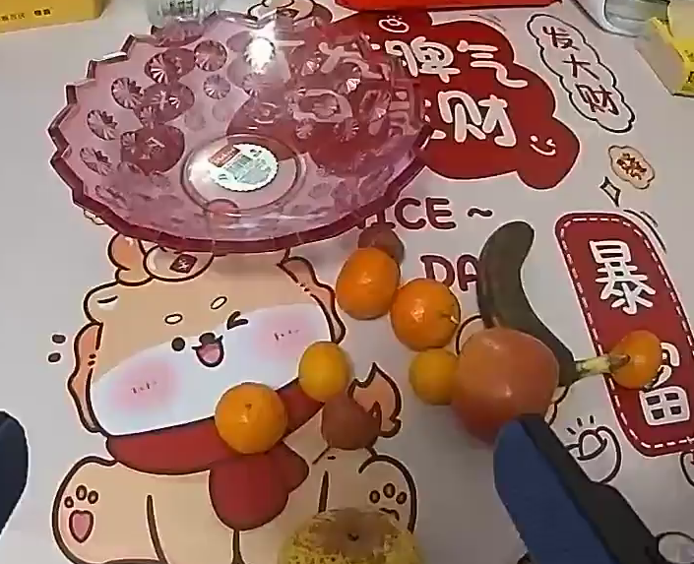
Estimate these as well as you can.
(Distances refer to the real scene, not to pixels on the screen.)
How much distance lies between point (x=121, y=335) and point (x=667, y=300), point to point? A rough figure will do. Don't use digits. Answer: Forty-one centimetres.
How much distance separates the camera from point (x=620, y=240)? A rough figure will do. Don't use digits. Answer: Forty-seven centimetres.
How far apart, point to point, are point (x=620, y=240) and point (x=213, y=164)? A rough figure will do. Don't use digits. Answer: Thirty-four centimetres.
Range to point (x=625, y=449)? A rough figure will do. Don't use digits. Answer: Thirty-six centimetres.
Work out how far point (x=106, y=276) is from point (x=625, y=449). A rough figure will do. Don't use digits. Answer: Thirty-eight centimetres.
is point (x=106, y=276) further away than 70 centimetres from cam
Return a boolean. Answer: False
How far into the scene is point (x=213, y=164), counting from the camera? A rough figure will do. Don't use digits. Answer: Forty-seven centimetres.
